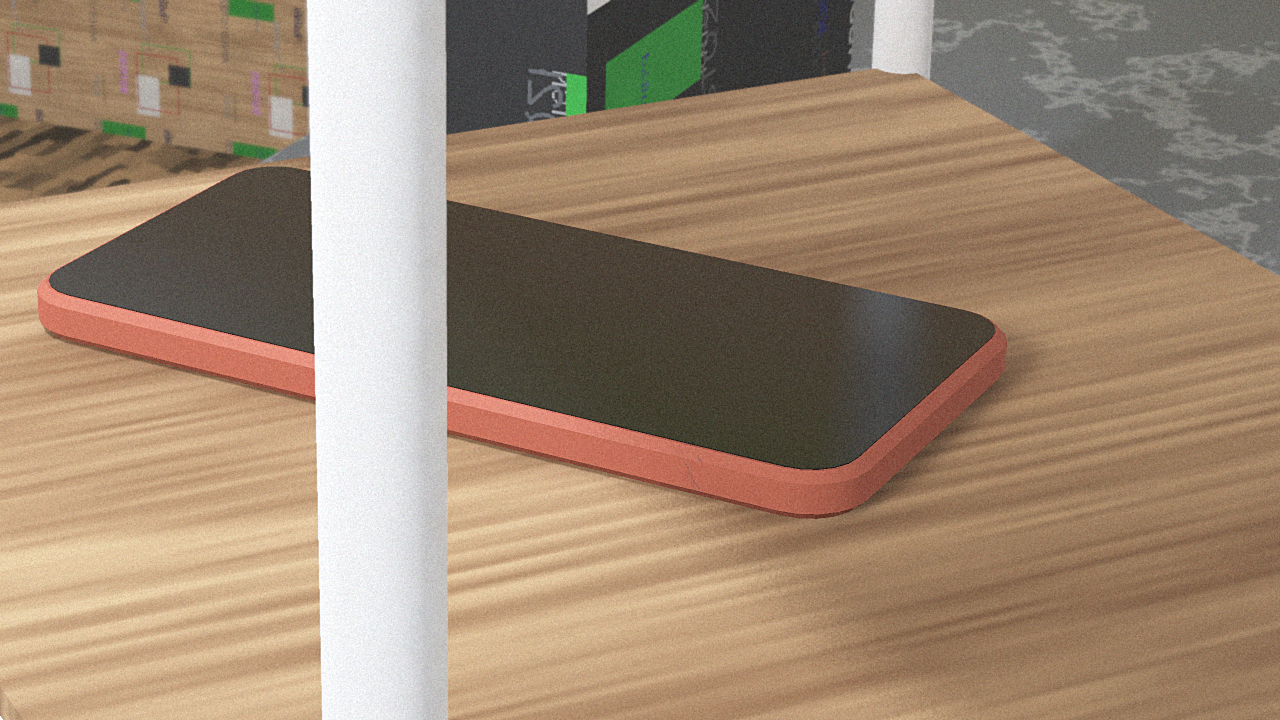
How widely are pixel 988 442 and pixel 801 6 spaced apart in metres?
0.44

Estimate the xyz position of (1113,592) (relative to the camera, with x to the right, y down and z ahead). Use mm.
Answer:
(69, 34, 496)

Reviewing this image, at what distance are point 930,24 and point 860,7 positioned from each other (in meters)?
0.76

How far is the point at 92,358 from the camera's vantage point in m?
0.57

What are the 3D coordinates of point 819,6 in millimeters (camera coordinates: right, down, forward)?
(52, -102, 980)

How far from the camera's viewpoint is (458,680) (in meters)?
0.47

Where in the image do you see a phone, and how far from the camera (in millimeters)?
(566, 344), 554 millimeters

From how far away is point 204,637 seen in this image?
47.8cm

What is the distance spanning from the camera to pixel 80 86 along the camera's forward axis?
13.087 feet

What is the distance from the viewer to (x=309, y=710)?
459 mm

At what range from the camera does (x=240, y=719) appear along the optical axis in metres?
0.46

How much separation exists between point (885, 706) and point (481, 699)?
0.181 feet

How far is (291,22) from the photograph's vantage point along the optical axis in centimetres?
384.6

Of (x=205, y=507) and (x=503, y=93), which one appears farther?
(x=503, y=93)

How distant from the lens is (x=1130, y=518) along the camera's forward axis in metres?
0.52

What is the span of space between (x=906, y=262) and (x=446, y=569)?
0.980ft

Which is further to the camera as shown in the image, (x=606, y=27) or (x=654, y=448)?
(x=606, y=27)

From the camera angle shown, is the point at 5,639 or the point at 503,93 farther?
the point at 503,93
